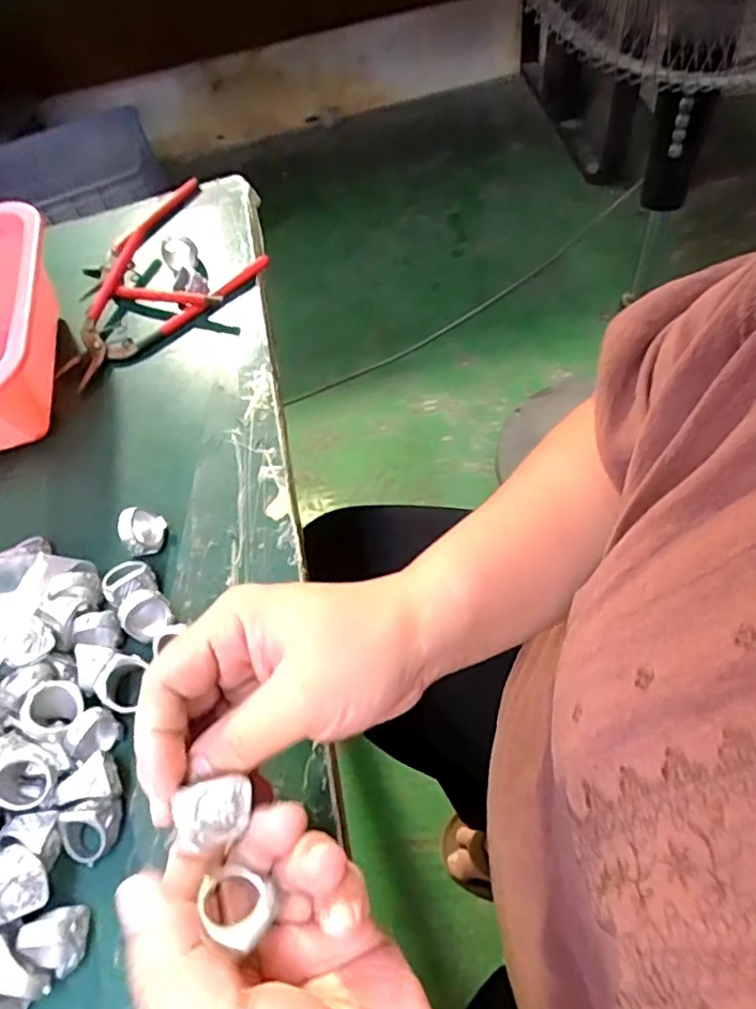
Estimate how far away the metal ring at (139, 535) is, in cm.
34.8
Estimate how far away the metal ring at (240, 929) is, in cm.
20.0
